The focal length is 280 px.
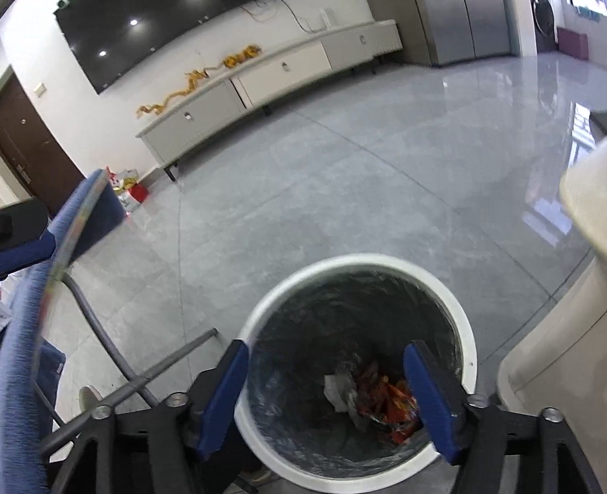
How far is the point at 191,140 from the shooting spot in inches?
58.75

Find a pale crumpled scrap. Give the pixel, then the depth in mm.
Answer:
[337,388], 373 mm

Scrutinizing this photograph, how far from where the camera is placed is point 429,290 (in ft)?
0.795

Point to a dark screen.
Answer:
[177, 16]

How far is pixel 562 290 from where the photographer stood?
37.1cm

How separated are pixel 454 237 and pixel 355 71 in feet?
5.427

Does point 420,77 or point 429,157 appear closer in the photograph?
point 429,157

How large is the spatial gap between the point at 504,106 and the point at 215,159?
1.500m

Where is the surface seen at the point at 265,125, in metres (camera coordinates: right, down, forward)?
(-0.231, -0.715, 1.525)

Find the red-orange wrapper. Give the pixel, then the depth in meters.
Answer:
(384, 406), 0.324 meters

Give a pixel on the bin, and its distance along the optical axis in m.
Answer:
[357, 480], 0.153 m

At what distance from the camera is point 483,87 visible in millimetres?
1040

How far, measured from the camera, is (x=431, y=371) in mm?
80

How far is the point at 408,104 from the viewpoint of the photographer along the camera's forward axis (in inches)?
43.22

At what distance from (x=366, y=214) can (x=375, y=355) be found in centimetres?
42.7

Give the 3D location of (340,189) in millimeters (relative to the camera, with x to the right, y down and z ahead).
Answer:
(111, -178, 836)

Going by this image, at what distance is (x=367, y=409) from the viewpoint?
32.2 cm

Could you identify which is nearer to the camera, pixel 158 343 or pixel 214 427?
pixel 214 427

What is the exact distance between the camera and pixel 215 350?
62.1 centimetres

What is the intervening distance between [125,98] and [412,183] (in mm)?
1810

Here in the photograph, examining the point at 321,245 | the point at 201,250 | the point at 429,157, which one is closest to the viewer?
the point at 321,245
